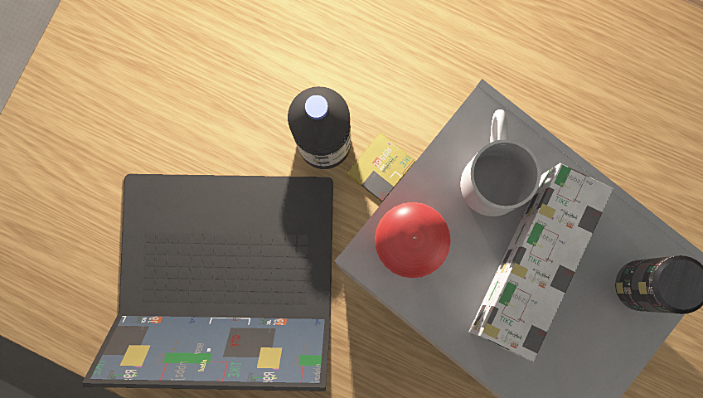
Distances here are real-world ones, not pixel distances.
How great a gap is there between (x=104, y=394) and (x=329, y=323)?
59.7 centimetres

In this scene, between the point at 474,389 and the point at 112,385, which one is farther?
the point at 474,389

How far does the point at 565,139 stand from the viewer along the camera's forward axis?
5.129 feet

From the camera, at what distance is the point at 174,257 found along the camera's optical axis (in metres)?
1.536

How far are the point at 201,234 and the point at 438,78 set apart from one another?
0.466 meters

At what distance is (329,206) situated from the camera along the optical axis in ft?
5.063

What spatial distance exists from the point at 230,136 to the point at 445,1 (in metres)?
0.425

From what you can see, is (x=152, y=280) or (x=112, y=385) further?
(x=152, y=280)

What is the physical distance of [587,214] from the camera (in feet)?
2.977

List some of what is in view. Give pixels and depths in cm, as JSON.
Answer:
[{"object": "mug", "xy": [500, 173], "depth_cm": 100.0}, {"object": "box", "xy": [540, 261], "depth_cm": 90.3}]

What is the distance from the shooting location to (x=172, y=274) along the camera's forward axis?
1.533 m

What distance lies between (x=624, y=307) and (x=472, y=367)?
6.73 inches

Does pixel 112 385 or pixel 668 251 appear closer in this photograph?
pixel 668 251

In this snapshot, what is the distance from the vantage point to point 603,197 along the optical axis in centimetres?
90.9

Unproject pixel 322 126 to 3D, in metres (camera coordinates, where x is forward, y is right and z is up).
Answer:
(1.290, -0.039, 0.099)

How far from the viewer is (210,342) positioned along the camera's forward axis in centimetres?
144.3

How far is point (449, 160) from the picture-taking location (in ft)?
3.300

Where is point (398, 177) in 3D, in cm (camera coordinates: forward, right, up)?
(153.1, 7.6, 3.4)
